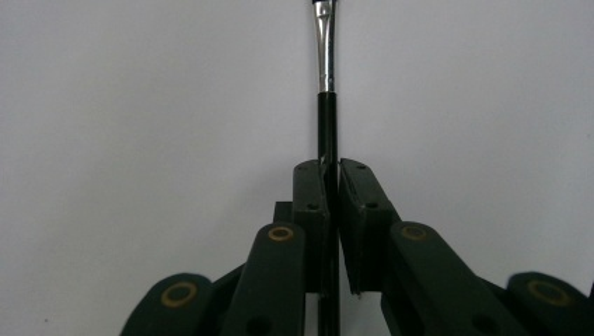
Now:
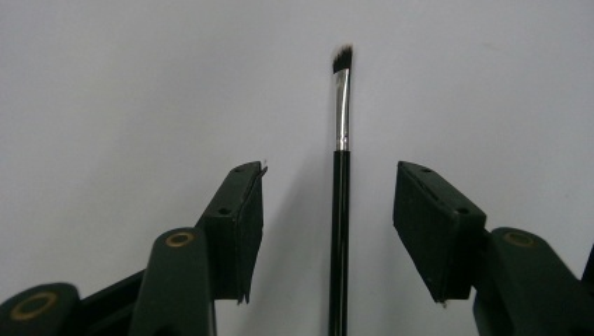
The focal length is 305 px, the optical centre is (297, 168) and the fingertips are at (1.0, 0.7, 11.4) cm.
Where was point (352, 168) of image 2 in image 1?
[339, 115]
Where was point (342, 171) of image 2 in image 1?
[328, 116]
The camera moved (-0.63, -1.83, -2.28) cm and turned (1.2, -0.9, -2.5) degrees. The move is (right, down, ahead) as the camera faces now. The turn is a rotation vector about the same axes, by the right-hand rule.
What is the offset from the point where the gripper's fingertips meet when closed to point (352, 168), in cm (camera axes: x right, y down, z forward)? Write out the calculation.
In image 1: (339, 115)
Lens distortion: small
With the camera's turn undone = (339, 115) rotated by (-1.2, 0.9, 2.5) degrees = (346, 123)
Disparity in y = 123 - 168 = -45 px
Pixels from centre = 123 - 168 = -45 px
Depth = (focal length × move down - pixels from centre × move ahead) / disparity = (305 × (-1.83) - (-45) × (-2.28)) / (-45) = (-558.15 - 102.6) / (-45) = -660.75 / (-45) = 14.7 cm
Right of the camera = (x - centre x) × depth / focal length = (352 - 297) × 14.7 / 305 = 2.7 cm
Down from the camera = (y - centre y) × depth / focal length = (168 - 168) × 14.7 / 305 = 0.0 cm
From the fingertips = (right, down, depth) - fingertips = (2.7, 0.0, 14.7) - (1.0, 0.7, 11.4) = (1.7, -0.7, 3.3) cm
If I closed now, would that point be between the fingertips? no
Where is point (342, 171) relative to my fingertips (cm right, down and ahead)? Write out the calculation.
In image 1: (328, 116)
Lens distortion: small
With the camera's turn undone = (328, 116) rotated by (-1.2, 0.9, 2.5) degrees = (335, 124)
Disparity in y = 124 - 171 = -47 px
Pixels from centre = 124 - 168 = -44 px
Depth = (focal length × move down - pixels from centre × move ahead) / disparity = (305 × (-1.83) - (-44) × (-2.28)) / (-47) = (-558.15 - 100.32) / (-47) = -658.47 / (-47) = 14.0 cm
Right of the camera = (x - centre x) × depth / focal length = (342 - 297) × 14.0 / 305 = 2.1 cm
Down from the camera = (y - centre y) × depth / focal length = (171 - 168) × 14.0 / 305 = 0.1 cm
From the fingertips = (right, down, depth) - fingertips = (2.1, 0.1, 14.0) - (1.0, 0.7, 11.4) = (1.1, -0.6, 2.6) cm
If I closed now, would that point be between the fingertips? no
